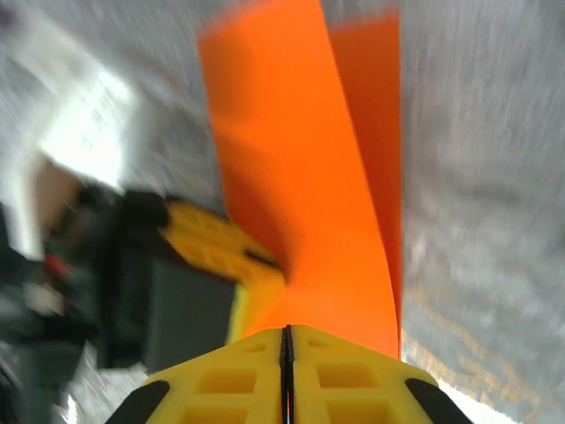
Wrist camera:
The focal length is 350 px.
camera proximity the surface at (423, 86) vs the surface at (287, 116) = the surface at (423, 86)
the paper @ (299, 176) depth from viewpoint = 17.1 centimetres
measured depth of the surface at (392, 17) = 14.7 centimetres
